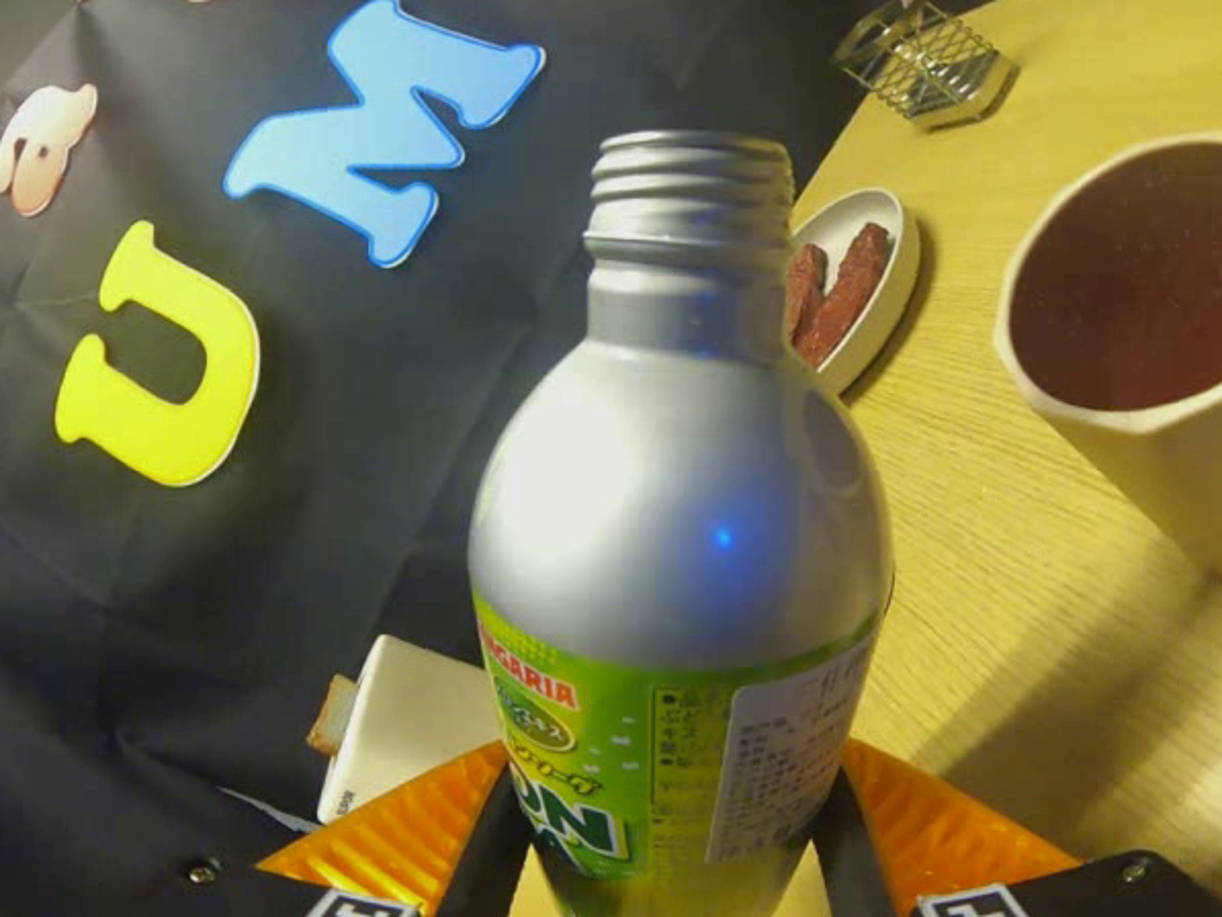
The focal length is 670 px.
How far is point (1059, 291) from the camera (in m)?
0.146
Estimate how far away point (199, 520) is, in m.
0.653
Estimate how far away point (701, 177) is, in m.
0.075
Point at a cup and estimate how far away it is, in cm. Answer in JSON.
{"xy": [1196, 338], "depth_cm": 14.9}
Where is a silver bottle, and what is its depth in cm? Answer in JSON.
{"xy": [678, 508], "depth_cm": 7.7}
